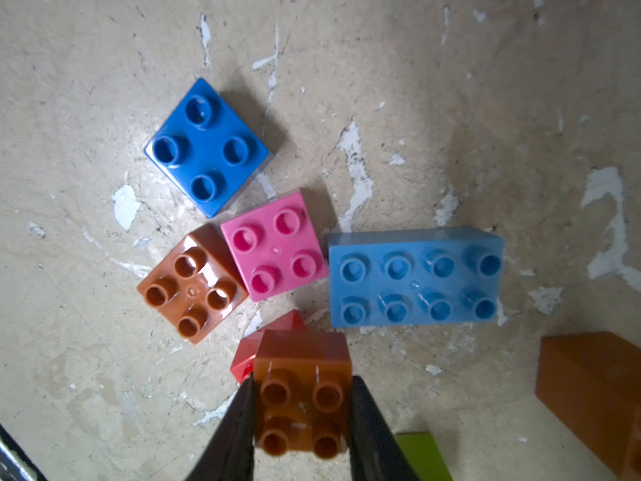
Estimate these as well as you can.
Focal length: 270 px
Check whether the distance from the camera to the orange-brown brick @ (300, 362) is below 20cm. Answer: yes
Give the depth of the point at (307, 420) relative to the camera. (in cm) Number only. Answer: 8.8
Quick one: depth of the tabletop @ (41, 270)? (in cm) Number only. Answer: 11.4
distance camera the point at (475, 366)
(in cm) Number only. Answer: 13.9
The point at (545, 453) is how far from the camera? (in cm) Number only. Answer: 15.4
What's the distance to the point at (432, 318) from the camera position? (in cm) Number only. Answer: 10.4
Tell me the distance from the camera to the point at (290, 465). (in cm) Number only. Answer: 14.8
